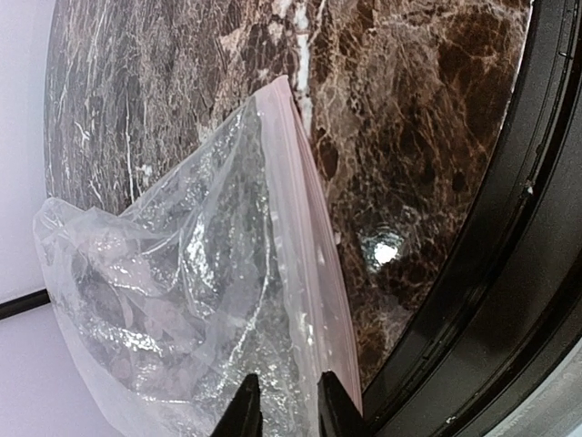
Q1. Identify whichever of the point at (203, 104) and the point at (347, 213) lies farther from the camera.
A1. The point at (203, 104), it's more distant.

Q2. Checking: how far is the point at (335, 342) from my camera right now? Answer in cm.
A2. About 12.4 cm.

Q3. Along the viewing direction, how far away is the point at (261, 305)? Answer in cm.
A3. The camera is 13.9 cm from the point at (261, 305).

